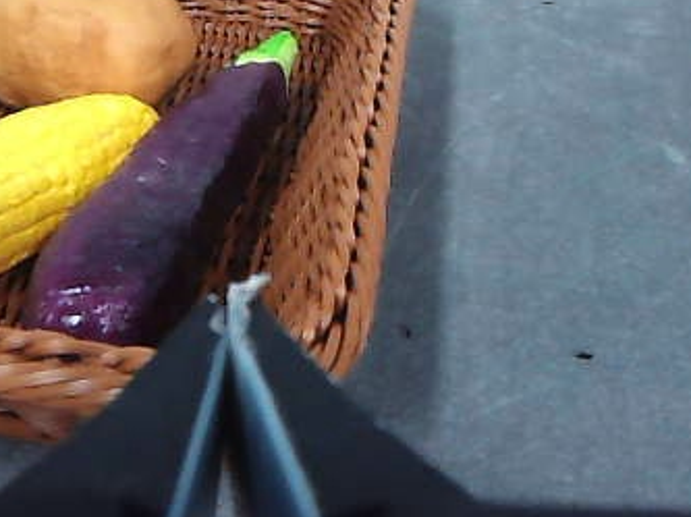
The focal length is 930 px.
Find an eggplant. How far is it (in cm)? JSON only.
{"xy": [125, 262], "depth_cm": 23.7}
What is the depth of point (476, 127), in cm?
38.2
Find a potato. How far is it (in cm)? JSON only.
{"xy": [61, 30], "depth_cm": 32.1}
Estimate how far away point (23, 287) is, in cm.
28.9
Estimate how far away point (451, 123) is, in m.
0.385
